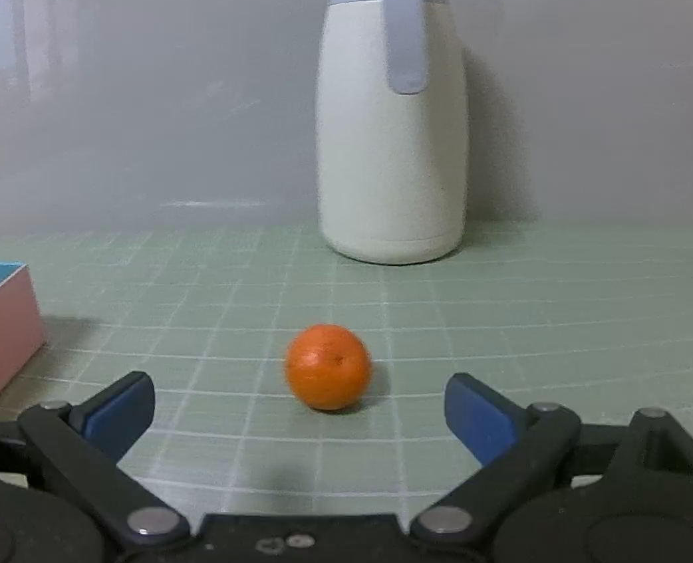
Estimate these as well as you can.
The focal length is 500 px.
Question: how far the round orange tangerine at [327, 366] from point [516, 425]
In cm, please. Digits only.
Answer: 14.4

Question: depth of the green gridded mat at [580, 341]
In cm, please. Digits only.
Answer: 29.5

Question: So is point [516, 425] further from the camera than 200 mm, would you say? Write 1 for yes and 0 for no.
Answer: 0

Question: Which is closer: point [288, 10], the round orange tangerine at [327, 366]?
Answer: round orange tangerine at [327, 366]

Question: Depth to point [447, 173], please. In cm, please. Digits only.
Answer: 38.5

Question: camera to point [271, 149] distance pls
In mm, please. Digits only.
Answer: 500

